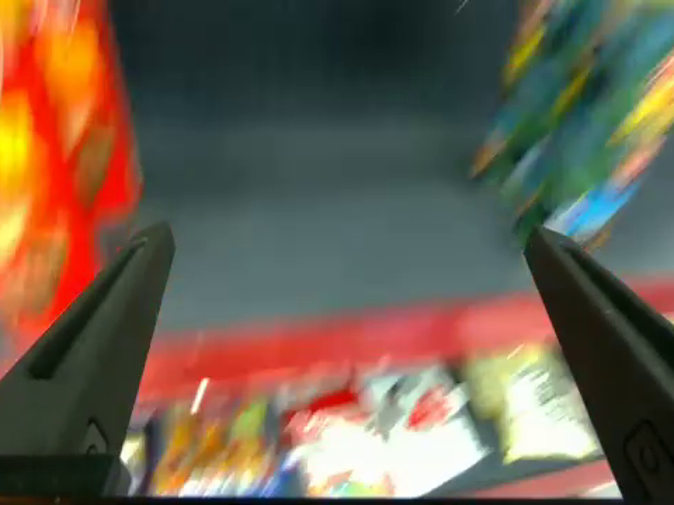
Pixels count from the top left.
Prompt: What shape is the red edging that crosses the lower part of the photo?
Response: It is a long, straight, narrow strip.

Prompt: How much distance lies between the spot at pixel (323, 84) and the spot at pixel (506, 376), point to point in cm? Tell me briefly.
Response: Around 55.5 centimetres, point to point.

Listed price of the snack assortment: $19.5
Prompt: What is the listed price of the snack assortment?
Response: The snack assortment is listed at $19.5.

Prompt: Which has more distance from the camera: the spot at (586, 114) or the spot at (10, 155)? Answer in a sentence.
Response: The farther one is the spot at (586, 114).

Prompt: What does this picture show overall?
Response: A blurry view between two dark gripper jaws of a dark grey surface with a red edge, with colourful packages around it.

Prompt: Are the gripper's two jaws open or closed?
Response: Open

